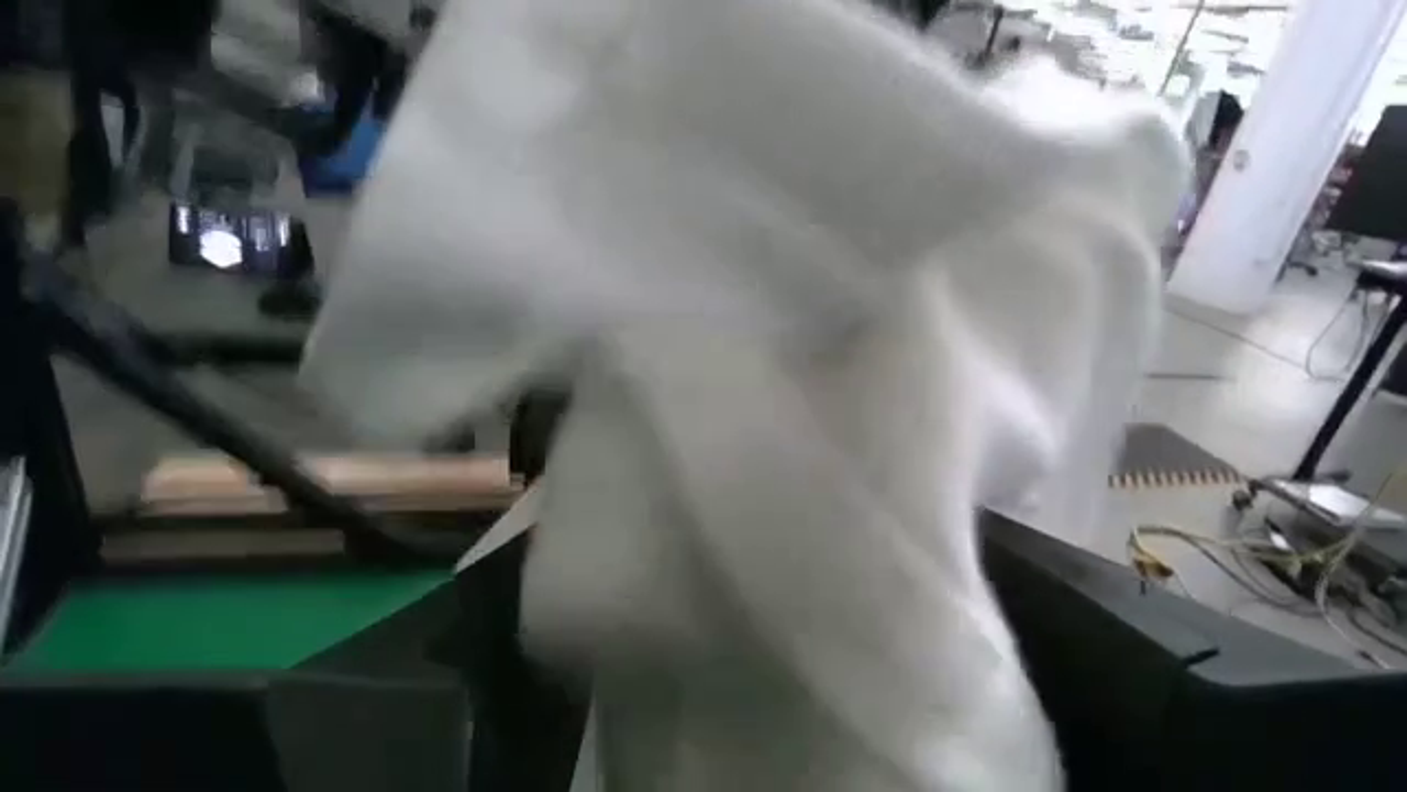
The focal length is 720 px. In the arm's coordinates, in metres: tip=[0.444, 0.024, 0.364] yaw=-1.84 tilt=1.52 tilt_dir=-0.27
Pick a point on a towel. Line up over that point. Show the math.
Towel: at (768, 331)
Going straight down, the gripper lands at: (782, 521)
Gap right in the picture ≈ -0.009 m
Gap up in the picture ≈ -0.012 m, ignoring height (the point only appears above the landing spot because of the viewpoint)
Picture right, in the arm's axes = (cos(yaw), sin(yaw)) = (cos(-1.84), sin(-1.84)) = (-0.266, -0.964)
Picture up, in the arm's axes = (-sin(yaw), cos(yaw)) = (0.964, -0.266)
Move = gap right × picture right + gap up × picture up = -0.009 × (-0.266, -0.964) + (-0.012) × (0.964, -0.266) = (-0.009, 0.012) m
Goal = tip + move = (0.444, 0.024) + (-0.009, 0.012) = (0.435, 0.036) m
Distance to move = √((-0.009)² + 0.012²) = 0.015 m
Lined up already (within 0.02 m)? 0.015 < 0.02, so yes
